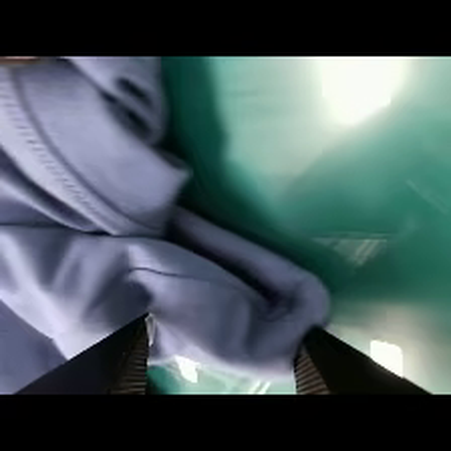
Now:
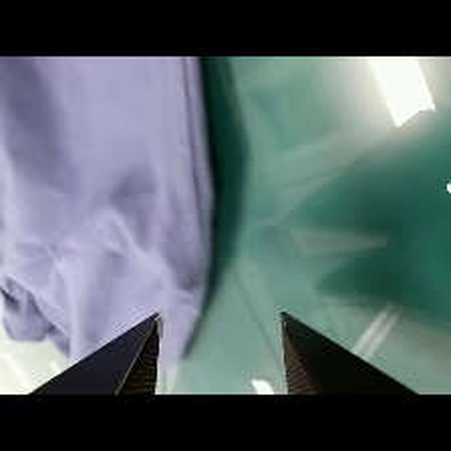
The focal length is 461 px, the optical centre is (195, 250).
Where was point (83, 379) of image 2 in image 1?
on the gripper
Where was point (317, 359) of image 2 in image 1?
on the gripper
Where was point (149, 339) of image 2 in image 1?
on the gripper
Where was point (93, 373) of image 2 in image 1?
on the gripper
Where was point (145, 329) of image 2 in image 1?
on the gripper
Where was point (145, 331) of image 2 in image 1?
on the gripper
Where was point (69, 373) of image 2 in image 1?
on the gripper
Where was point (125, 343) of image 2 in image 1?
on the gripper
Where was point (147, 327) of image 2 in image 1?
on the gripper
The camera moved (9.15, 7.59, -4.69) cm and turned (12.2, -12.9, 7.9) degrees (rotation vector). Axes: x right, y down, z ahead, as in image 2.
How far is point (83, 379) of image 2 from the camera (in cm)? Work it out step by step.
Match in image 1: it moves with the camera, so can't triangulate
Depth by eye ≈ 13.6 cm
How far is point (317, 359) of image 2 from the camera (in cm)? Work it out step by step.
Match in image 1: it moves with the camera, so can't triangulate
Depth by eye ≈ 14.8 cm
